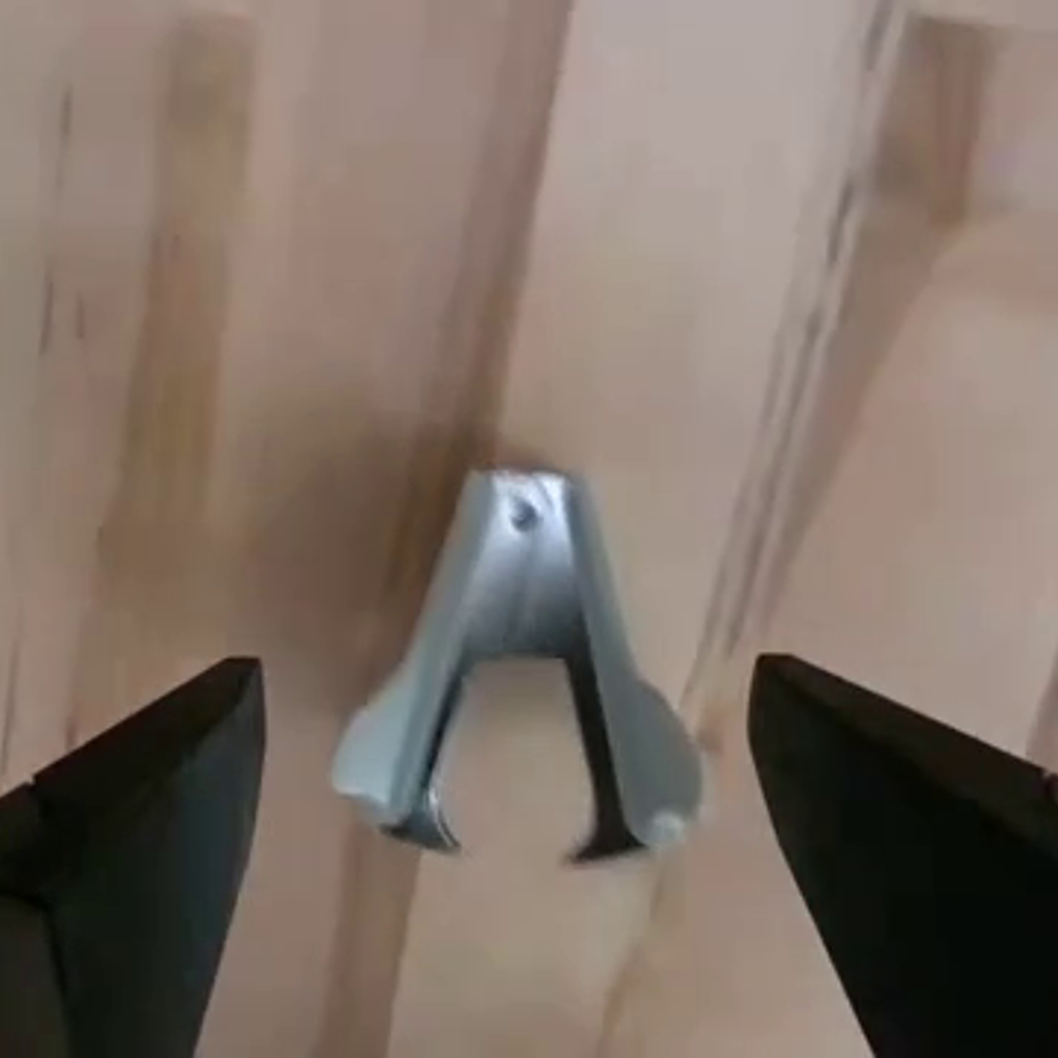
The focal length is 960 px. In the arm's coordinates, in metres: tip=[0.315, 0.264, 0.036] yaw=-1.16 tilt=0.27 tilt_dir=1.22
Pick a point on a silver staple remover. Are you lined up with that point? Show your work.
Silver staple remover: pixel (518, 601)
Going straight down, the gripper lands at: (541, 624)
Error right in the picture ≈ -0.004 m
Error up in the picture ≈ 0.003 m
Picture right, in the arm's axes = (cos(yaw), sin(yaw)) = (cos(-1.16), sin(-1.16)) = (0.399, -0.917)
Picture up, in the arm's axes = (-sin(yaw), cos(yaw)) = (0.917, 0.399)
Move = error right × picture right + error up × picture up = -0.004 × (0.399, -0.917) + 0.003 × (0.917, 0.399) = (0.001, 0.005) m
Goal = tip + move = (0.315, 0.264) + (0.001, 0.005) = (0.316, 0.269) m
Distance to move = √(0.001² + 0.005²) = 0.005 m
Lined up (within 0.02 m)? 0.005 < 0.02, so yes
